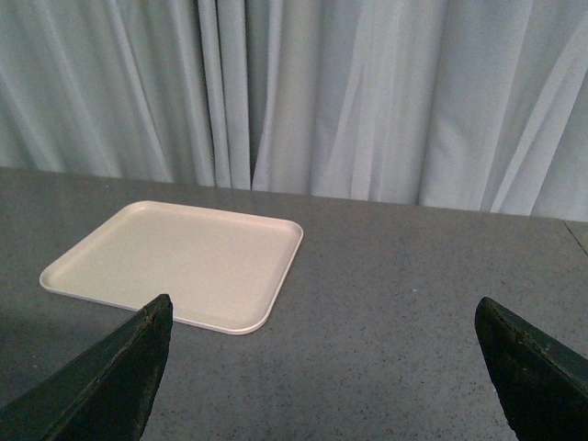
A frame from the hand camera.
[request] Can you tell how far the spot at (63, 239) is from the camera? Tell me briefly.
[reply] Around 55.7 cm.
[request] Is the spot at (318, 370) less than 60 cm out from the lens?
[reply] yes
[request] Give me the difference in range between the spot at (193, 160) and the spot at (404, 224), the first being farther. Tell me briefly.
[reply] 9.8 cm farther.
